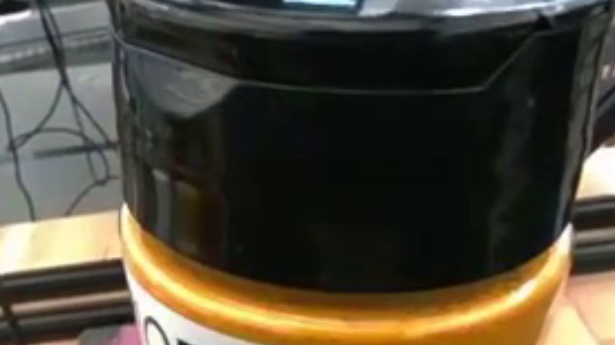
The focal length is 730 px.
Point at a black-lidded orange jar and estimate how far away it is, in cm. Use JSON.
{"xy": [356, 63], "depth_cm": 4.8}
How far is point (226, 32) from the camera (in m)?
0.049
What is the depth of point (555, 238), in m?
0.063
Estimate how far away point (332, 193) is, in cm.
5.3
